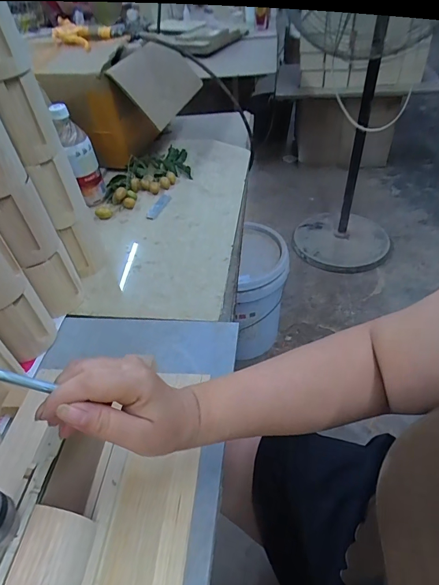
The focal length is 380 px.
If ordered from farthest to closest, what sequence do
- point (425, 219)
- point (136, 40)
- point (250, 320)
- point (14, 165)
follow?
point (425, 219)
point (250, 320)
point (136, 40)
point (14, 165)

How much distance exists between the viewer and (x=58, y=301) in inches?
21.45

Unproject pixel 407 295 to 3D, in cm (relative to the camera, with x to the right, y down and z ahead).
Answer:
(73.8, 1.0, 148.3)

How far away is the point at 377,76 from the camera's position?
177.7cm

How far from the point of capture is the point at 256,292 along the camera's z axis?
3.412 feet

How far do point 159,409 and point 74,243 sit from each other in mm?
388

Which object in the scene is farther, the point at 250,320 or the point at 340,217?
the point at 340,217

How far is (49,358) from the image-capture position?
51.6cm

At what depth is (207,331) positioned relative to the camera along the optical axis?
20.30 inches

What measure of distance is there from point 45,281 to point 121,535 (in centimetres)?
33.4

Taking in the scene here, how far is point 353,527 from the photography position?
39.7 cm

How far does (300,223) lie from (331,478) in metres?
1.484

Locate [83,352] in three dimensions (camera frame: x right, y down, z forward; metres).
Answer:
(-0.186, 0.082, 0.517)

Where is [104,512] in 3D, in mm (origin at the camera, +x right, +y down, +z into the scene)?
(-98, 189, 324)

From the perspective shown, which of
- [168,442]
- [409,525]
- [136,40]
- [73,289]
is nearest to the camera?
[409,525]

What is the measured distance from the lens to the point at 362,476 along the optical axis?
0.427 metres

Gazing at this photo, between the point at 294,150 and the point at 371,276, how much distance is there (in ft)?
2.907

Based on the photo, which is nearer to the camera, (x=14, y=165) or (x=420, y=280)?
(x=14, y=165)

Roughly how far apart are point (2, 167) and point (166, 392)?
323 mm

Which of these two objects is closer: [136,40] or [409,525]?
[409,525]

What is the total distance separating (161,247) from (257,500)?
0.410m

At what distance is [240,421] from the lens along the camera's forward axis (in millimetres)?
302

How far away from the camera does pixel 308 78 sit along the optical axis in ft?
5.624
